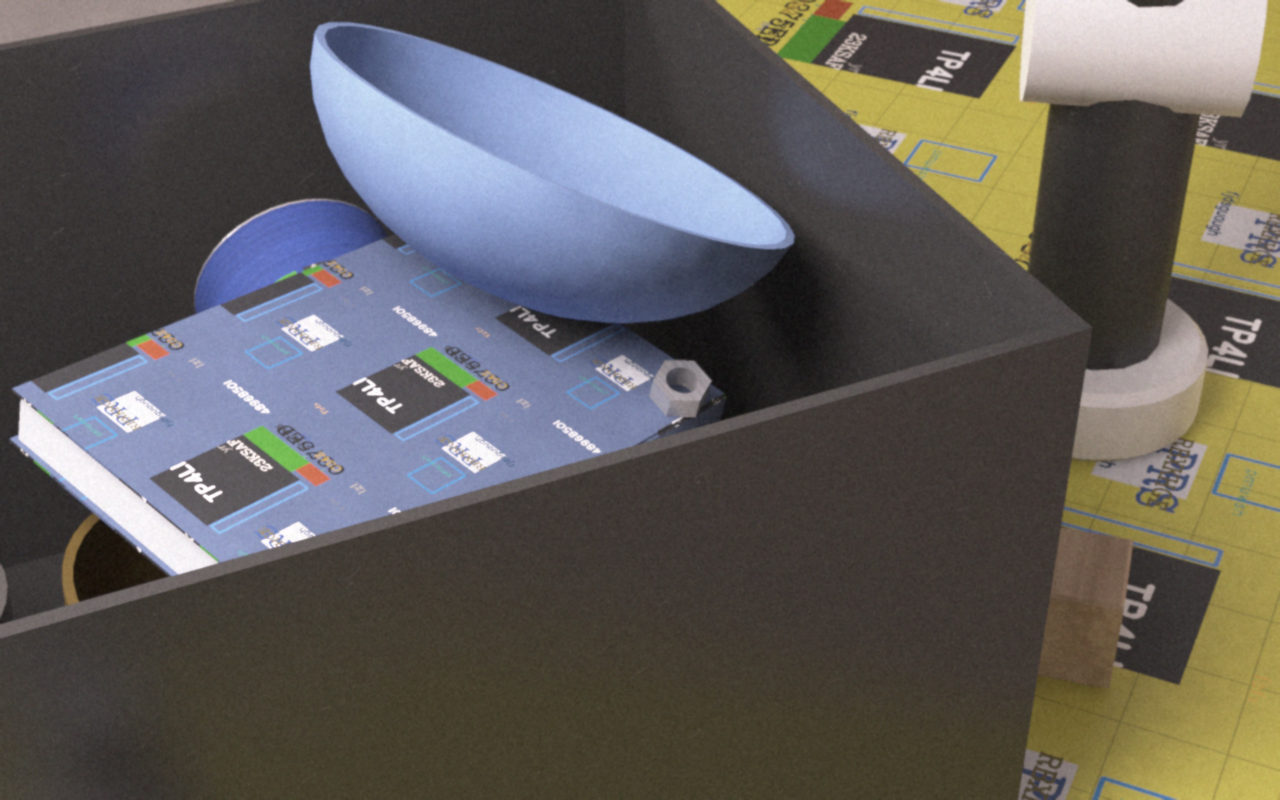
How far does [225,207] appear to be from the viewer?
0.770 meters

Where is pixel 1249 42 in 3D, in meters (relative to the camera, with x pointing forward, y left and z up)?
(0.767, -0.226, 0.133)

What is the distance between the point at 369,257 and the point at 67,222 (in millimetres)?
135

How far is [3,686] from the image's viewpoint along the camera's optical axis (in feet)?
1.549

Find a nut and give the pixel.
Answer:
(682,377)

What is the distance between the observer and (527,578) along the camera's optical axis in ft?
1.723

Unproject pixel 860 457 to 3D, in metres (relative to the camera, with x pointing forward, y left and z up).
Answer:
(0.554, -0.059, -0.015)

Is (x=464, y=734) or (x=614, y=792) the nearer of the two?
(x=464, y=734)

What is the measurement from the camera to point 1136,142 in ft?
2.647

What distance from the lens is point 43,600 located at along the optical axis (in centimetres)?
80.0

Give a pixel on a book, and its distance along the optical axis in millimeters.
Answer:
[335,407], 614 millimeters

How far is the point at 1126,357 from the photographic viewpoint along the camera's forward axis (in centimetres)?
86.8

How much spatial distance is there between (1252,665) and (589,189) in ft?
1.003

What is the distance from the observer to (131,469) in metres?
0.573

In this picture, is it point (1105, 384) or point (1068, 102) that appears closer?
point (1068, 102)

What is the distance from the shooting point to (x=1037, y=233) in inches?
33.85

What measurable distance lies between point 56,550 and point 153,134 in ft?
0.601

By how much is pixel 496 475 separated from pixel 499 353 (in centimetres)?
6.1

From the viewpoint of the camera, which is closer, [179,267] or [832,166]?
[832,166]
